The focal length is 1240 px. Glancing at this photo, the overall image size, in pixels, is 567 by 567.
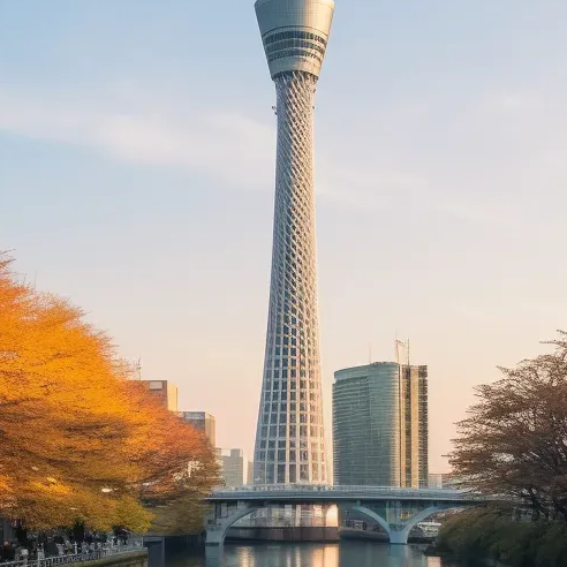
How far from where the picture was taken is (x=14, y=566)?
5962 centimetres

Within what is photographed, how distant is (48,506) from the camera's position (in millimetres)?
60016

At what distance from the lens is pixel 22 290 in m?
61.4

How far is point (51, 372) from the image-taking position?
5830 centimetres

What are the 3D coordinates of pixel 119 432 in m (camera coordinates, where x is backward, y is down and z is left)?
(-71.55, 8.54, 9.40)

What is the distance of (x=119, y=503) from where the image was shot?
7960cm

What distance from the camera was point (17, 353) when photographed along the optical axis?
57702 mm

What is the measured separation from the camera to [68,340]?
66973 millimetres

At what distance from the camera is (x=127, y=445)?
74.9 m

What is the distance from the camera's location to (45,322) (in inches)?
2560
